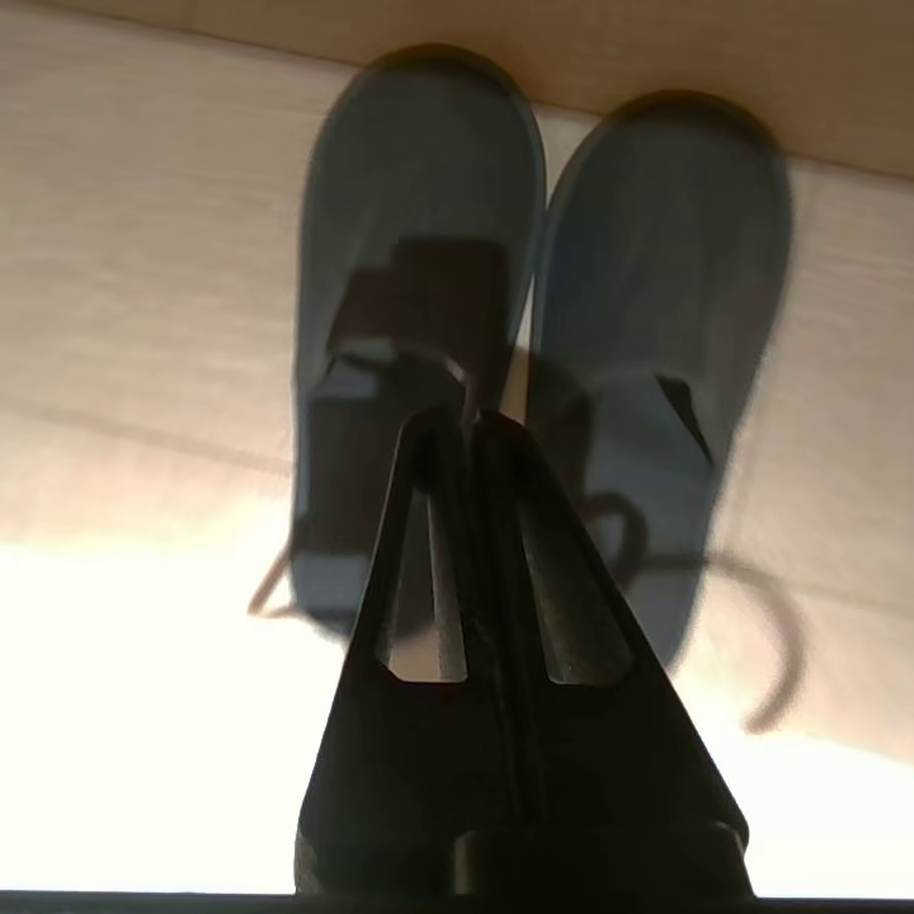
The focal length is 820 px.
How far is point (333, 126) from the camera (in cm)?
37.7
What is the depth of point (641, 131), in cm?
35.6
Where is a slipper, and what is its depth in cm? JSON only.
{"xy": [672, 207], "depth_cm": 33.8}
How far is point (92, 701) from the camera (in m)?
0.40
